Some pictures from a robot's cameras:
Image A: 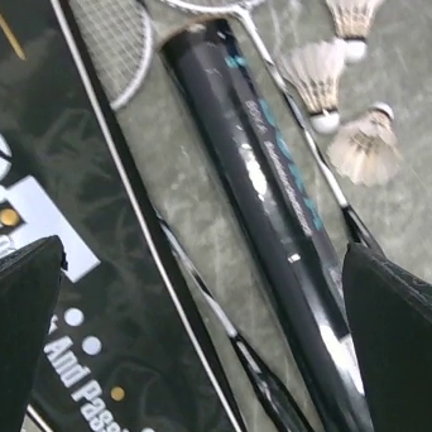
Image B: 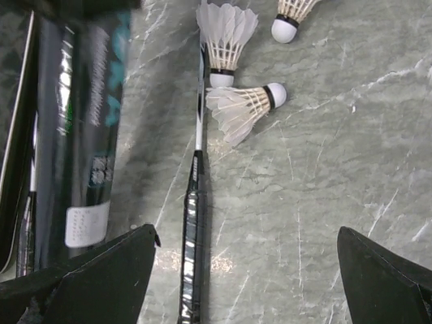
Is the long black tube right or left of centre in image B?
Left
